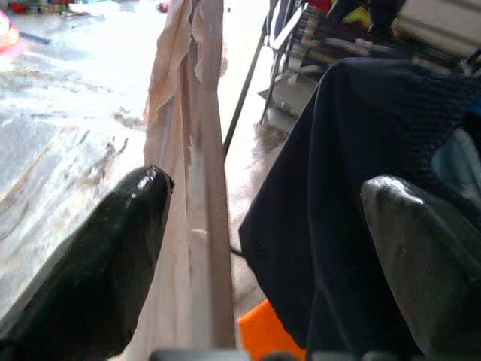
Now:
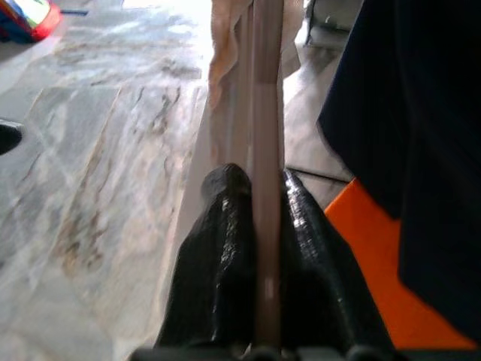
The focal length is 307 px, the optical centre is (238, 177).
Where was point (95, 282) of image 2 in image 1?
out of view
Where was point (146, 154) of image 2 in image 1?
[72, 203]
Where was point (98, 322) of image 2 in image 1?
out of view
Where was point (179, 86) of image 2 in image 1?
[127, 137]
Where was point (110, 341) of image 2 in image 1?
out of view
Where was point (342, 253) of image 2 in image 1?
on the gripper
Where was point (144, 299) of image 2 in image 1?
out of view
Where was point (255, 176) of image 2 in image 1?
moved
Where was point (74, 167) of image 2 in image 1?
out of view
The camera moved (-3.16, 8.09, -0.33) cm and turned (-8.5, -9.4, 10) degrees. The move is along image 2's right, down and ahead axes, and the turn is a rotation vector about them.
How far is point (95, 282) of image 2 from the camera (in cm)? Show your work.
Same point in image 1: out of view, so can't triangulate
Depth ≈ 75.2 cm
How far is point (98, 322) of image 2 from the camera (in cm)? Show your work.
Same point in image 1: out of view, so can't triangulate
Depth ≈ 70.3 cm
